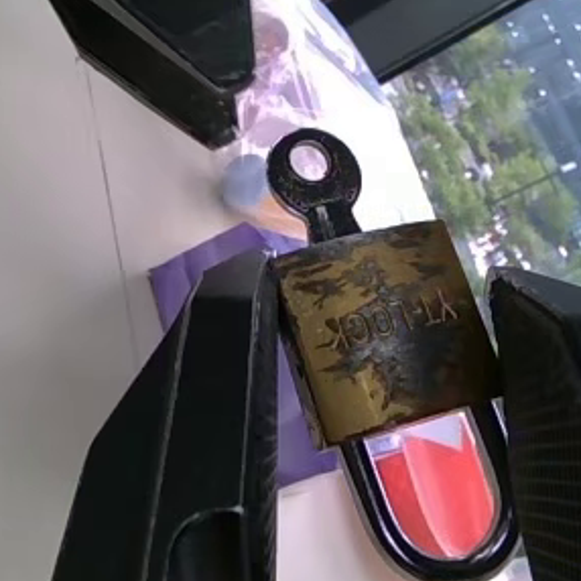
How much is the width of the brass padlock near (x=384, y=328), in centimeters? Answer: Approximately 2.4 cm.
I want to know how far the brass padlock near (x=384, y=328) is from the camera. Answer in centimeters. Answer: Approximately 9.8 cm.
